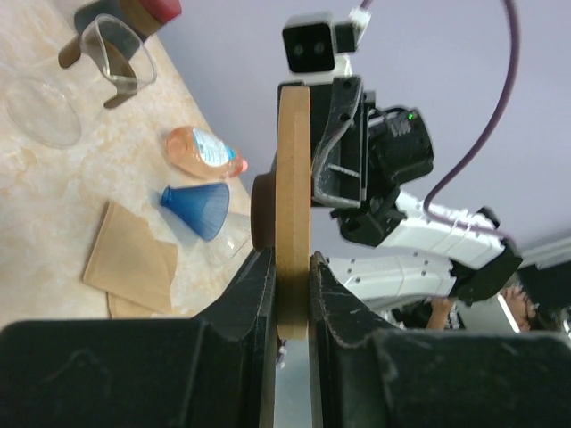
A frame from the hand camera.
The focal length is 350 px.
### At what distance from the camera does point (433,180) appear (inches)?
roughly 28.8in

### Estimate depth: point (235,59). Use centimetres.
roughly 74.8cm

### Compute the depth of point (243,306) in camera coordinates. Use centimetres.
roughly 8.6cm

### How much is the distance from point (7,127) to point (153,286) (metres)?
roughly 0.223m

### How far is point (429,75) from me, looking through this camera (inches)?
roughly 26.1in

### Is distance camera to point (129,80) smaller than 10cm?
no

